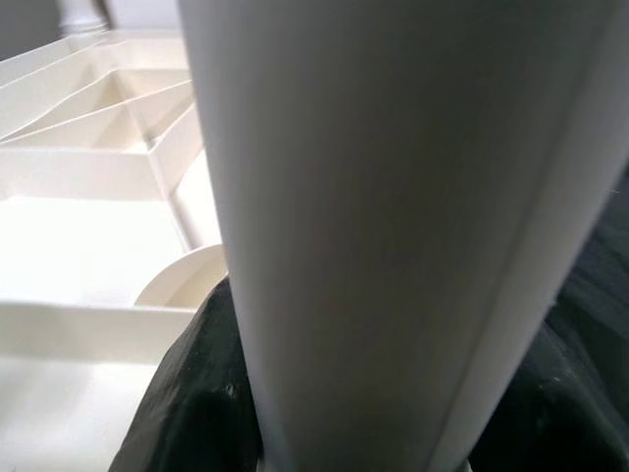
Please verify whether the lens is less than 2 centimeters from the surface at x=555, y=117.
no
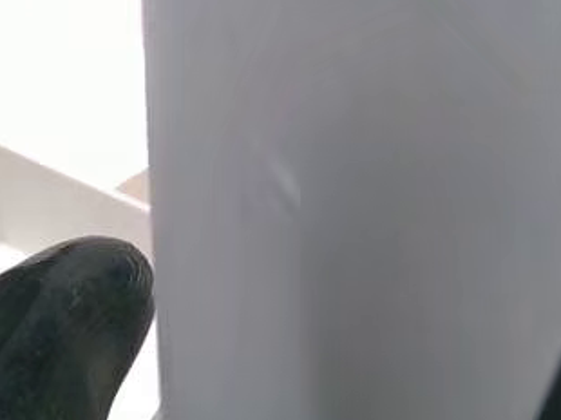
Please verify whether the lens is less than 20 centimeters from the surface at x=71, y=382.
yes
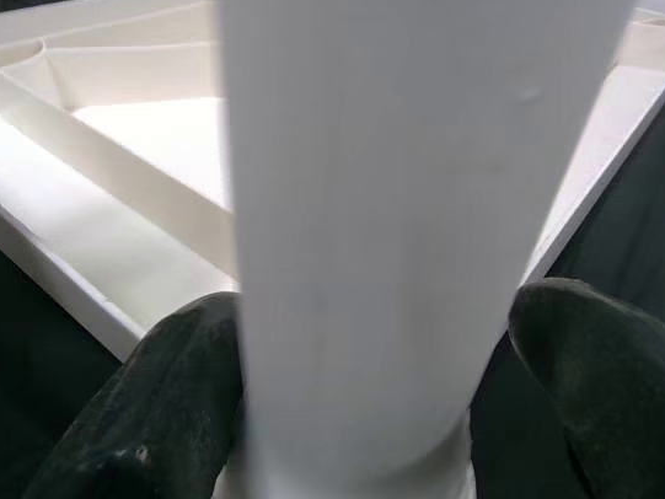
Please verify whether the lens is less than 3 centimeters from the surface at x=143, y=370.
no
